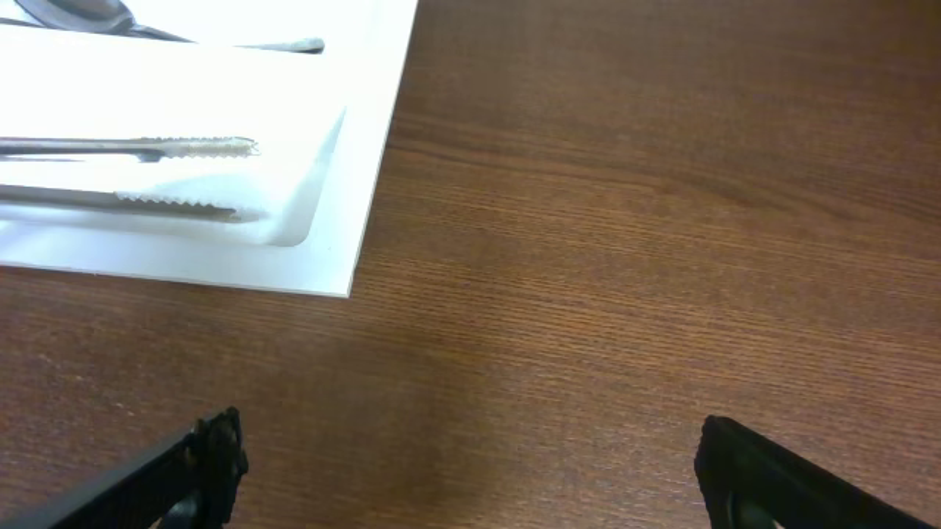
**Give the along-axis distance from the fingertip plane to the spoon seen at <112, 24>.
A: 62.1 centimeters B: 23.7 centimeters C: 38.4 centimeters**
B

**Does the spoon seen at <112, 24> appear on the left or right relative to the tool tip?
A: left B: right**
A

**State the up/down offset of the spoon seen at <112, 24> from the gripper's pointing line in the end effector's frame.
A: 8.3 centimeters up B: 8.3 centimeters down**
A

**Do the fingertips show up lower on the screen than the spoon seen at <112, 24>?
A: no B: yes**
B

